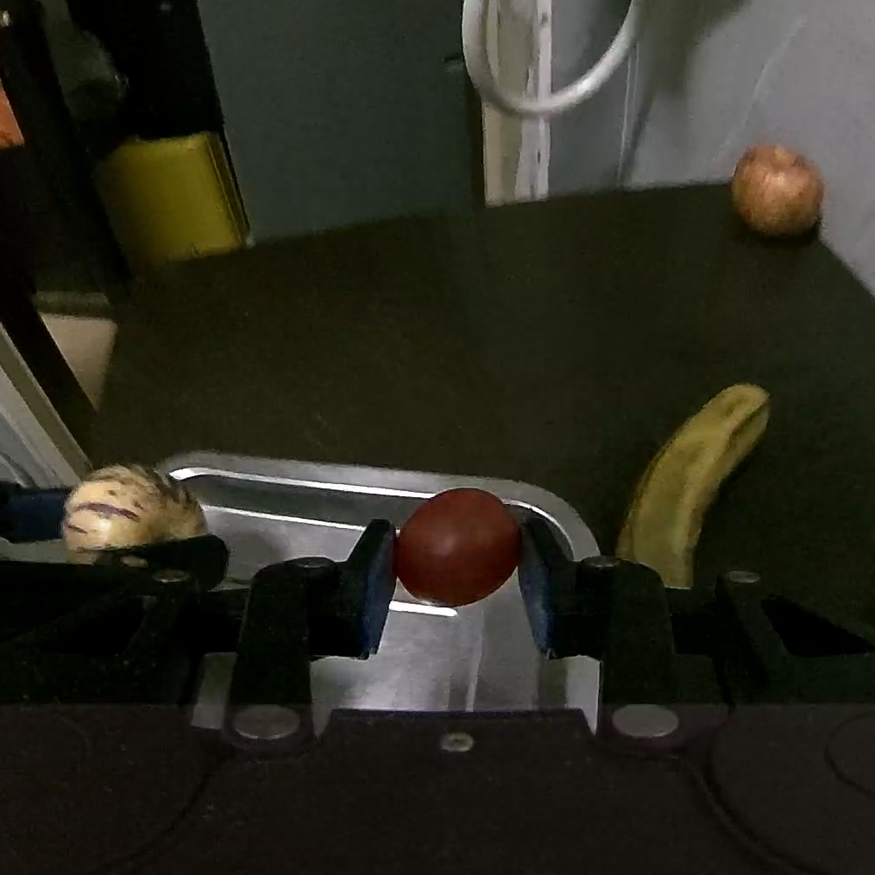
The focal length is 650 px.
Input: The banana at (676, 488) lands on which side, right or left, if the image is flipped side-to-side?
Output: left
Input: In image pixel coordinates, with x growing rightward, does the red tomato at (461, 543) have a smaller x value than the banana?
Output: yes
